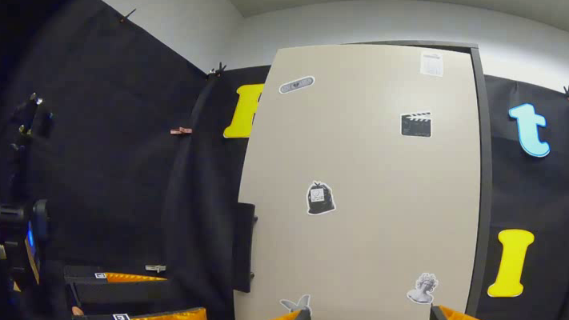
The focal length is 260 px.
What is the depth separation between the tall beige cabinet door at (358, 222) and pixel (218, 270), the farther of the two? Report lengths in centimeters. 57.2cm
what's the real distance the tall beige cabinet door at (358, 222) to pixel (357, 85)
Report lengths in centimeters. 23.8cm
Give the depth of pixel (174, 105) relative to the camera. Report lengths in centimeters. 115.3cm
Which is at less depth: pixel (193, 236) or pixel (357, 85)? pixel (357, 85)
